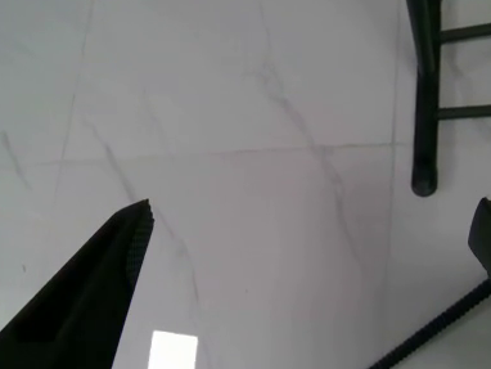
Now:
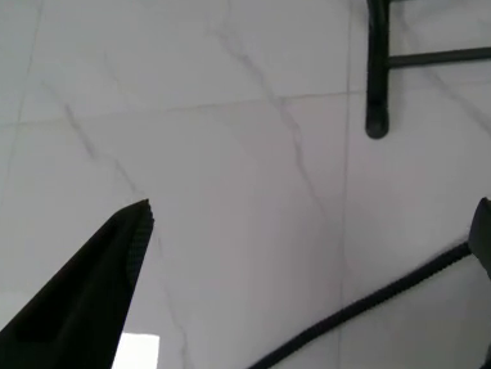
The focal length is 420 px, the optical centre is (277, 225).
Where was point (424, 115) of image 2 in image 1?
[476, 173]
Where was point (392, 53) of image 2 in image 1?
[442, 104]
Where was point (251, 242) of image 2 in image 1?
[288, 299]
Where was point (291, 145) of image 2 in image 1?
[331, 199]
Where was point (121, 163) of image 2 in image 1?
[159, 208]
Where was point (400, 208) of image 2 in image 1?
[447, 275]
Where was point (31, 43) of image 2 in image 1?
[74, 78]
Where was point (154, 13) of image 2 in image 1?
[194, 50]
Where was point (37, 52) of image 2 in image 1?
[80, 87]
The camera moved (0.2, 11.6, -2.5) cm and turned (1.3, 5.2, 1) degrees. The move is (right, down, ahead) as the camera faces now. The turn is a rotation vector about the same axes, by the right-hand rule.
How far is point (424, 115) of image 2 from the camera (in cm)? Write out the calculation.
Match in image 1: (476, 173)
Lens distortion: small
Corrected for the turn = (476, 173) rotated by (-1.3, -5.2, -1) degrees = (430, 181)
Shift in y = 181 - 115 = 66 px
Pixels from centre = 181 - 225 = -44 px
Depth = (focal length · move down - pixels from centre · move ahead) / shift = (420 · 11.6 - (-44) · (-2.5)) / 66 = (4872 - 110) / 66 = 4762 / 66 = 72.2 cm
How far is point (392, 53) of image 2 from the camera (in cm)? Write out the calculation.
Match in image 1: (442, 104)
Lens distortion: small
Corrected for the turn = (442, 104) rotated by (-1.3, -5.2, -1) degrees = (397, 115)
Shift in y = 115 - 53 = 62 px
Pixels from centre = 115 - 225 = -110 px
Depth = (focal length · move down - pixels from centre · move ahead) / shift = (420 · 11.6 - (-110) · (-2.5)) / 62 = (4872 - 275) / 62 = 4597 / 62 = 74.1 cm
